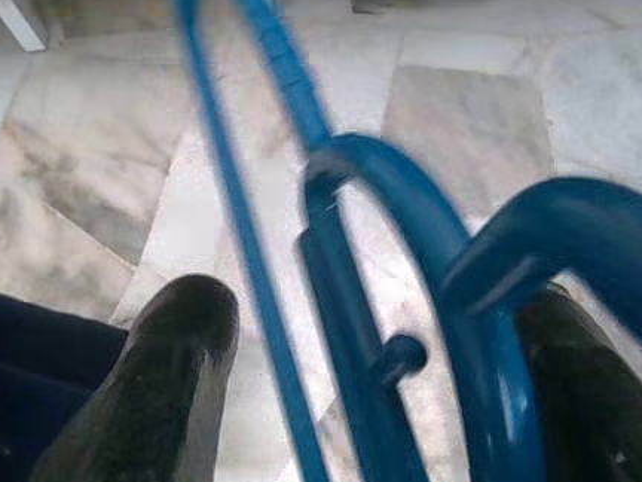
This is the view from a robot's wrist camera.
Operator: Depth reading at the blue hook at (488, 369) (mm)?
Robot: 62 millimetres
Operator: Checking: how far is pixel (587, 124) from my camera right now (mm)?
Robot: 893 millimetres
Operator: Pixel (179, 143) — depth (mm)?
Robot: 929 millimetres
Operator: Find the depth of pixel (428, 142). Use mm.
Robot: 897 millimetres
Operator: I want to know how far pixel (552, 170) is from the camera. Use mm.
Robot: 874 millimetres
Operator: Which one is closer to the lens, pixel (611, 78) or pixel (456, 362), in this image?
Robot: pixel (456, 362)
